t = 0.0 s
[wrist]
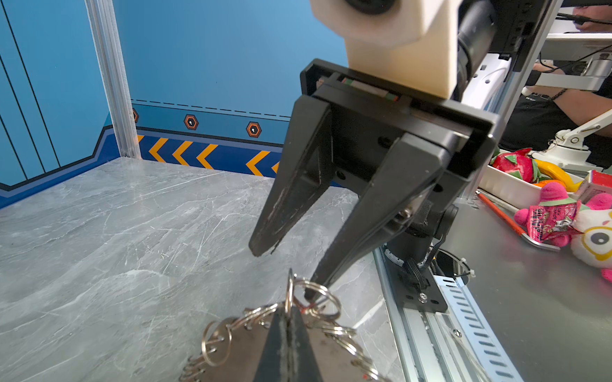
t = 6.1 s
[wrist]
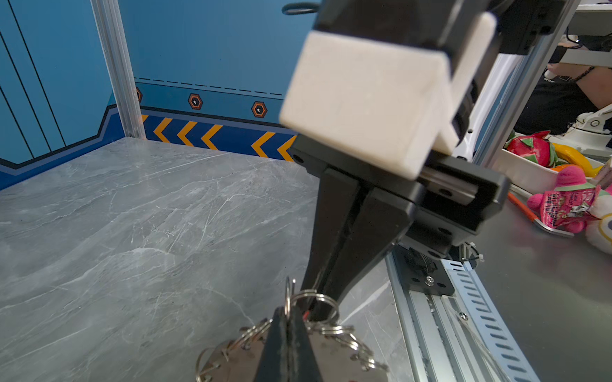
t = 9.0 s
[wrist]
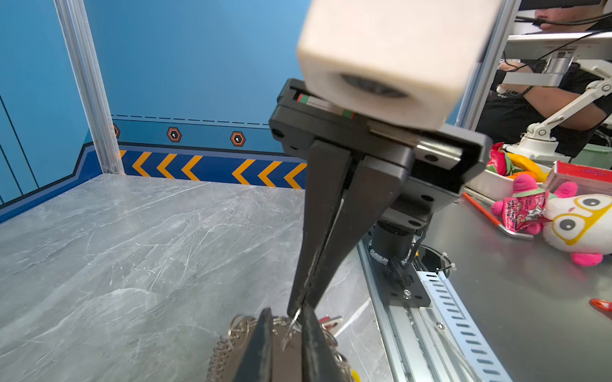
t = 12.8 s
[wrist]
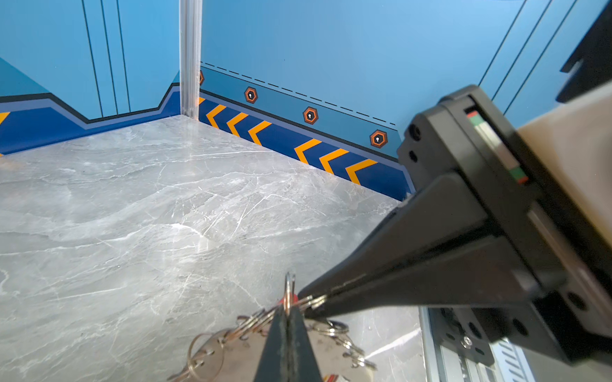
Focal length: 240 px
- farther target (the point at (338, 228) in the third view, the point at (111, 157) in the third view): the point at (111, 157) in the third view
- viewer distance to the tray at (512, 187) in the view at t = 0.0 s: 652 mm
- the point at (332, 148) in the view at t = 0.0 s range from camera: 146 mm
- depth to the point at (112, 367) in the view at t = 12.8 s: 198 mm
